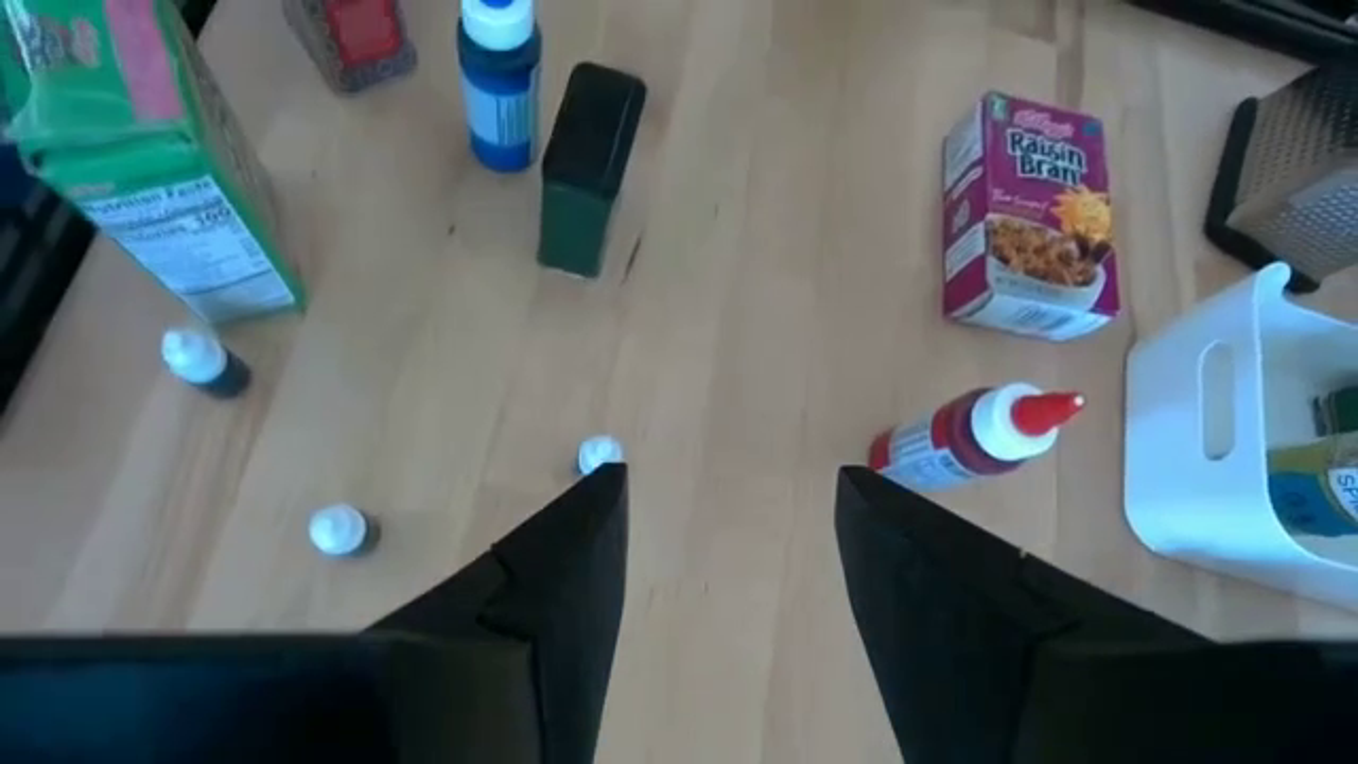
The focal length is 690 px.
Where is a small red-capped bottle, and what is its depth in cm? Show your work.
Position in the image: (991, 431)
Edges: (965, 393), (987, 474)
Size in pixels = √((987 − 965)² + (474 − 393)²) = 84 px
Physical size ≈ 3.3 cm
Depth = focal length × physical size ÷ size in pixels = 690 × 3.3 ÷ 84 = 27.1 cm
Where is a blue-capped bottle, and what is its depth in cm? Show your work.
Position in the image: (493, 45)
Edges: (463, 85), (537, 85)
Size in pixels = 537 − 463 = 74 px
Physical size ≈ 3.1 cm
Depth = focal length × physical size ÷ size in pixels = 690 × 3.1 ÷ 74 = 28.9 cm
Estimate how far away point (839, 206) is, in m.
0.38
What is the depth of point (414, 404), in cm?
30.7
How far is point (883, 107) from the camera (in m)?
0.41
